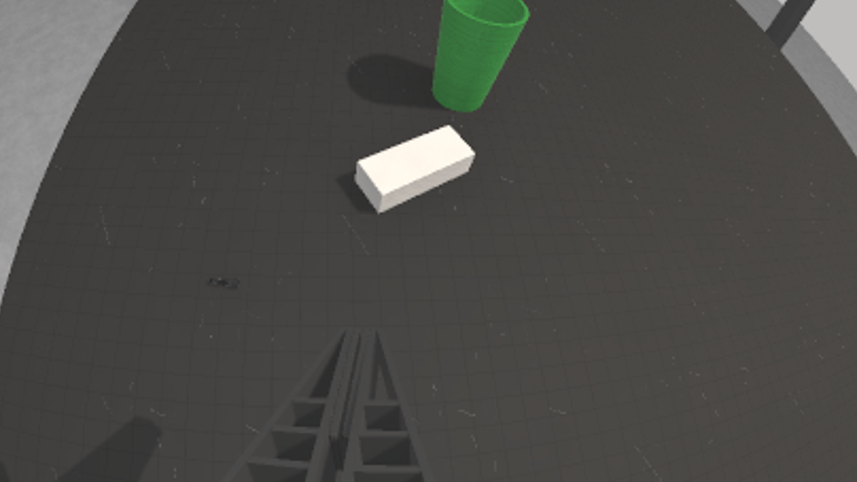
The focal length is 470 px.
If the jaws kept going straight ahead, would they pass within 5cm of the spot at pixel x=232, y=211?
nope
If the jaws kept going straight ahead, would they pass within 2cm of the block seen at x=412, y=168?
yep
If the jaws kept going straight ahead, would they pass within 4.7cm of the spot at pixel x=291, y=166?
nope
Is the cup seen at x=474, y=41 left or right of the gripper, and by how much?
right 5.2cm
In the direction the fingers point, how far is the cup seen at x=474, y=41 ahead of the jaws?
25.1cm
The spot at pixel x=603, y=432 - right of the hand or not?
yep
